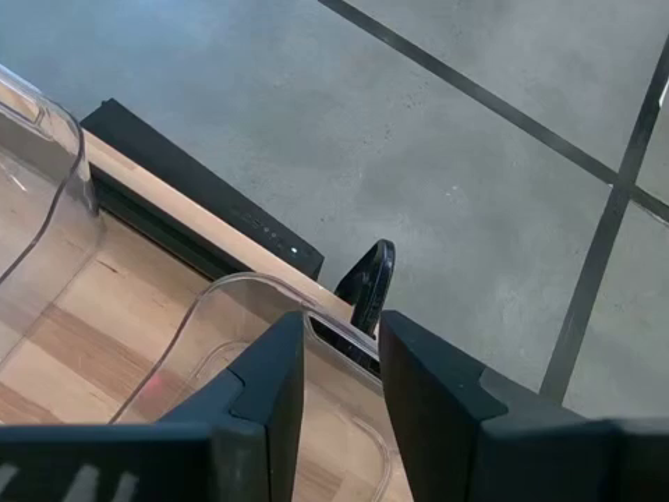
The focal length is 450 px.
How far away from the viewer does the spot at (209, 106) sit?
About 1.41 metres

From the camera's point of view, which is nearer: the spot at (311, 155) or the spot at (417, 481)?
The spot at (417, 481)

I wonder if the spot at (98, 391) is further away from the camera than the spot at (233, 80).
No

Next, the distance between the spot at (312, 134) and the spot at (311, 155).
About 0.08 metres

